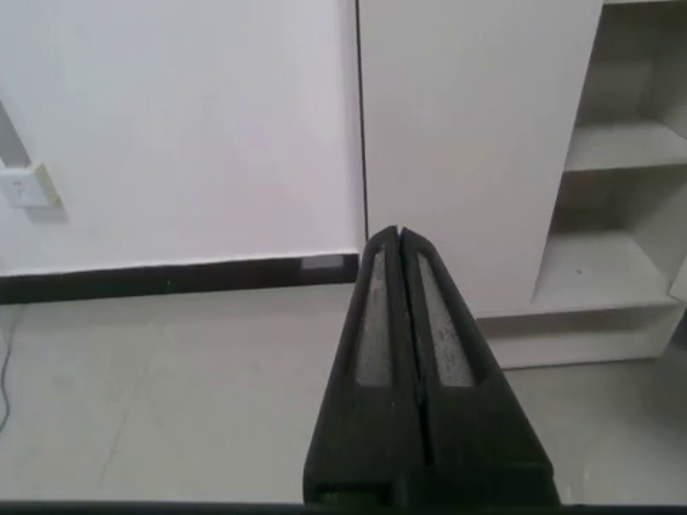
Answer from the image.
Ranking pixel column 680, row 53 and pixel column 83, row 273 by depth, the farther comes out as pixel column 83, row 273.
The camera is separated from the floor at column 119, row 401 by 0.643 metres.
Along the camera's viewing axis, pixel column 671, row 432 is 0.567 metres out.
The camera sees pixel column 610, row 412 at a depth of 0.593 metres.
Seen from the camera, pixel column 199, row 96 lies at a depth of 0.621 metres.
